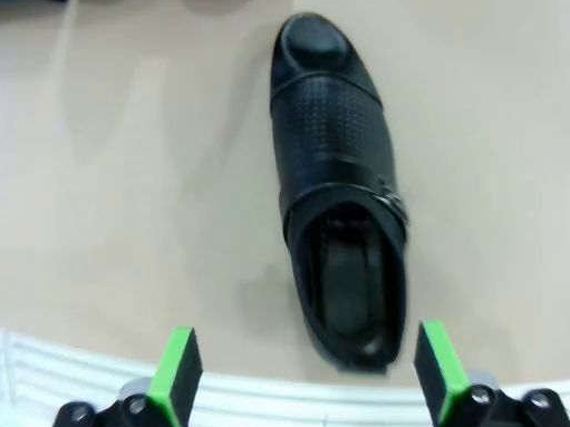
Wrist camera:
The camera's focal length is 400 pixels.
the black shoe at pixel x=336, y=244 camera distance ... 24.0 centimeters
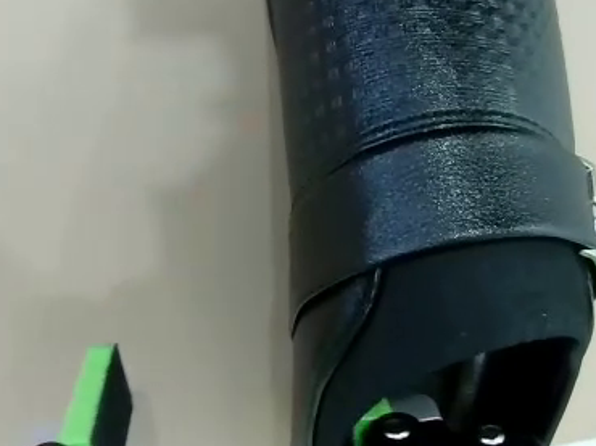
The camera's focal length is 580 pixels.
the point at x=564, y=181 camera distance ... 10.8 centimeters
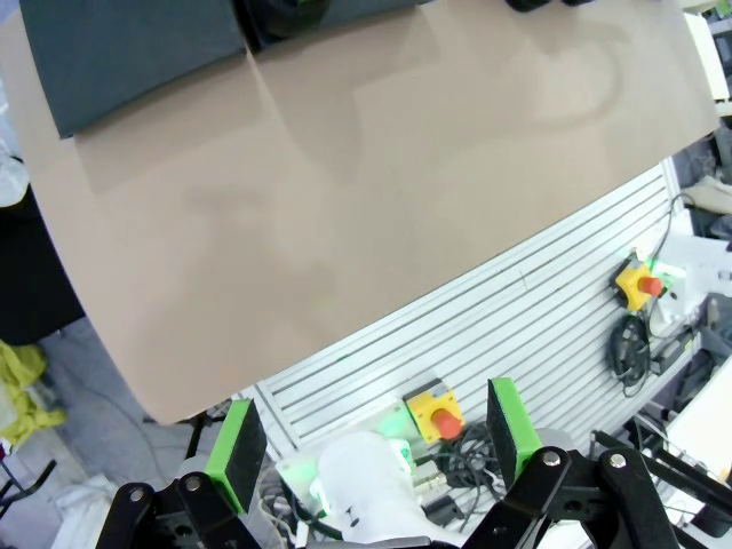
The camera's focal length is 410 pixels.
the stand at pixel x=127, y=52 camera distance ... 31.0 centimeters
